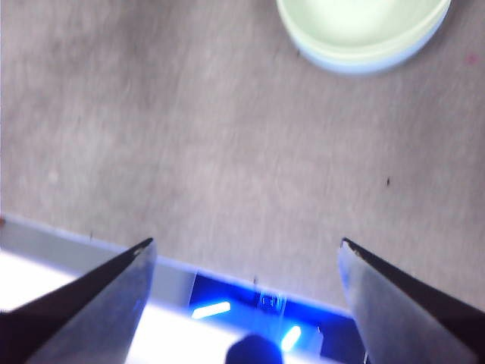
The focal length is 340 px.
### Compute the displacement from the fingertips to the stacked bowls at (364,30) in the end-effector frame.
112 millimetres right, then 88 millimetres up, then 245 millimetres forward

